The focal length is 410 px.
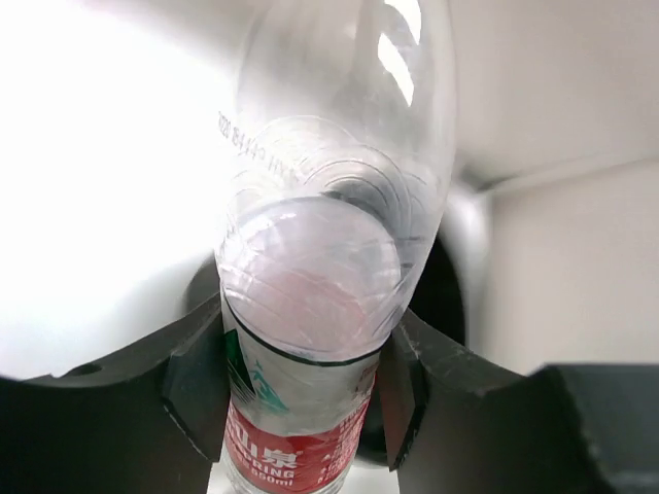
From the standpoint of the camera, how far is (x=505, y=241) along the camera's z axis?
3.148ft

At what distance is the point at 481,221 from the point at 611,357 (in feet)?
1.26

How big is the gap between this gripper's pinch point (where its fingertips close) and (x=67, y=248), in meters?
0.38

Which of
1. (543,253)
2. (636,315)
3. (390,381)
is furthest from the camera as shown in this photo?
(543,253)

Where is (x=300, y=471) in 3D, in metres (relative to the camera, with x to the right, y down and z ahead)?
(-0.007, 0.067, 0.123)

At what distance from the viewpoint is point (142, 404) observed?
0.214 feet

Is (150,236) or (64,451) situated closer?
(64,451)

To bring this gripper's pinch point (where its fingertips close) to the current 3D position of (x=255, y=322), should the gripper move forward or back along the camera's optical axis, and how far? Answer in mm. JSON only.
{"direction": "back", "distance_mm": 52}

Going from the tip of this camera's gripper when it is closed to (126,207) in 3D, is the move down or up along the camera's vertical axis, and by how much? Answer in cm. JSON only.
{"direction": "up", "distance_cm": 6.7}

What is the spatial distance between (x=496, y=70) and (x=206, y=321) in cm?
64.9

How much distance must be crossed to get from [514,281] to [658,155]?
1.167ft

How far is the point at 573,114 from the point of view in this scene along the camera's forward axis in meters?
0.68

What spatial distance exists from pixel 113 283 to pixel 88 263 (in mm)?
34

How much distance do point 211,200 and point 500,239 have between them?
72.6 cm

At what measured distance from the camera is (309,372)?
97mm

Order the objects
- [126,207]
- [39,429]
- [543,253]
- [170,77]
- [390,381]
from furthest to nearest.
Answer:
[543,253]
[170,77]
[126,207]
[390,381]
[39,429]

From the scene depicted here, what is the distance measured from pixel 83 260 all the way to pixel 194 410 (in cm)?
41.2

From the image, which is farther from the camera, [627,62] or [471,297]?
[471,297]

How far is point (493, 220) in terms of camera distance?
3.265 feet

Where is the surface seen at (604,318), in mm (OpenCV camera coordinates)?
(541, 129, 764)

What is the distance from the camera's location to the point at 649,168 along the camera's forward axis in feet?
2.47

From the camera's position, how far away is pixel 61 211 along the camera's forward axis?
0.42 meters

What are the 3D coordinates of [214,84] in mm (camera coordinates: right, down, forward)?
(-147, -227, 551)

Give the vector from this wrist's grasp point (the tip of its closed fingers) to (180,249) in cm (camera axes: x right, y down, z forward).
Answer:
(-16.9, -1.8, 34.9)

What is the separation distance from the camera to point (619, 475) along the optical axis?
28 mm

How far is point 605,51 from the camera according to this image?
542 mm
